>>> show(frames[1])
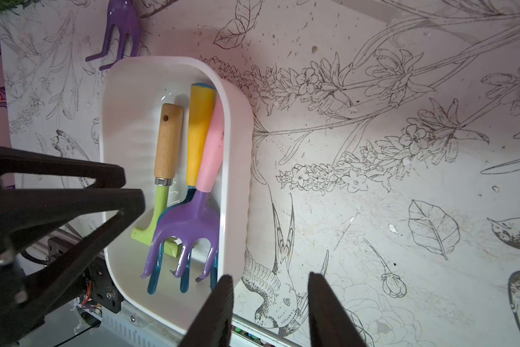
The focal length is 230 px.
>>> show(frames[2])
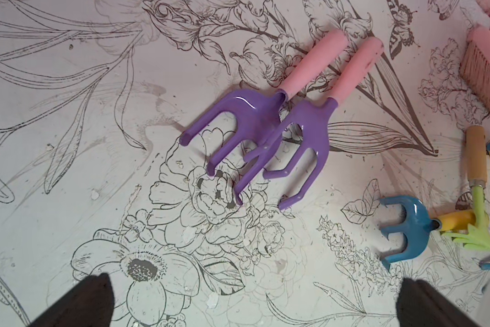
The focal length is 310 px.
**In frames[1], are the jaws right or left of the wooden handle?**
right

